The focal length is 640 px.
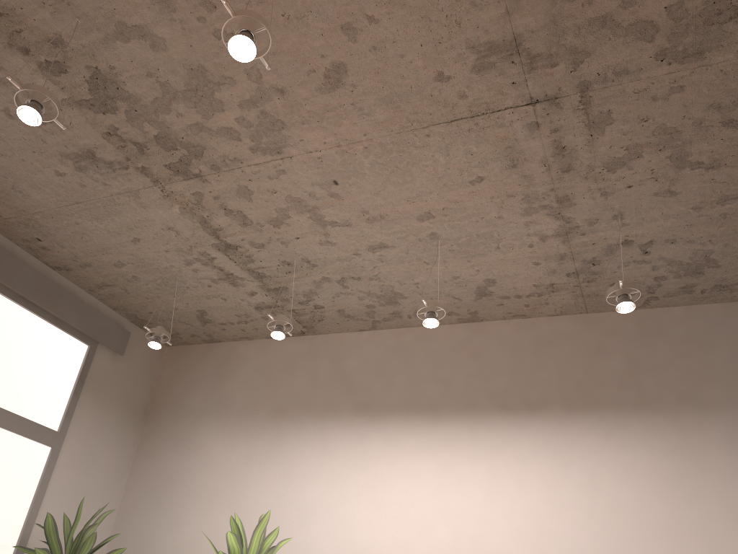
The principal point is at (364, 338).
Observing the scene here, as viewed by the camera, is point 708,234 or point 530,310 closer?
point 708,234

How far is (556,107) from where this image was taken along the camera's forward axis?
7.51 ft

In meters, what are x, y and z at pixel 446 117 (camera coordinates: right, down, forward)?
(0.31, -0.84, 2.40)

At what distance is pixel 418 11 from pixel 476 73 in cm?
31

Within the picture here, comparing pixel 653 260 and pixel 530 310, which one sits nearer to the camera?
pixel 653 260

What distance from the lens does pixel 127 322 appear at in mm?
4476

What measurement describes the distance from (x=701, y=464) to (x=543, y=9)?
214 centimetres

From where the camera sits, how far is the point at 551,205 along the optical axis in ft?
9.07

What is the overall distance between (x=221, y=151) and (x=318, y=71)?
66 centimetres

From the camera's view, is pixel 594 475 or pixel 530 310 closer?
pixel 594 475

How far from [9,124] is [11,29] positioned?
1.88 ft

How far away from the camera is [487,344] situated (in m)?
3.70

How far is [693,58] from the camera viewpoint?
2.03 meters

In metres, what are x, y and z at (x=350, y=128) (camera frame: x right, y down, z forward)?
(-0.05, -0.83, 2.52)

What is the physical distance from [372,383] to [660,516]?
173cm

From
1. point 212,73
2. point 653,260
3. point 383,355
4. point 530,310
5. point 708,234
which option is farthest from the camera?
point 383,355

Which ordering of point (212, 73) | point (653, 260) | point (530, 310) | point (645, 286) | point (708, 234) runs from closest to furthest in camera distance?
point (212, 73)
point (708, 234)
point (653, 260)
point (645, 286)
point (530, 310)

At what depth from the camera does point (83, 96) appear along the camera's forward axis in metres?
2.57

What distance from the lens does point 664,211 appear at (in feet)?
8.86

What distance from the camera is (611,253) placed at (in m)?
3.01

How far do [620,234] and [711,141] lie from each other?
0.52m

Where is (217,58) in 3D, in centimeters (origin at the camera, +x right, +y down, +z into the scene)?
(-53, -101, 230)

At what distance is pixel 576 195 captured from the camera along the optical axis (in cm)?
269
